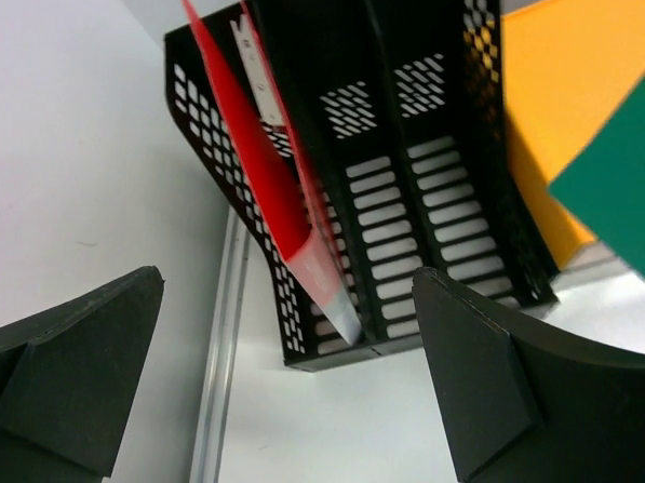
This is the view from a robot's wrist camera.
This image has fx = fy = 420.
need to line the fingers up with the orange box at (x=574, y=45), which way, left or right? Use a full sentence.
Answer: For alignment with the orange box at (x=574, y=45), the direction of travel is right.
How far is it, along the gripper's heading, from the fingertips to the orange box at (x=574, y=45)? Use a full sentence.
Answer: In the pointing direction, the distance still to close between the jaws and the orange box at (x=574, y=45) is 26.6 cm.
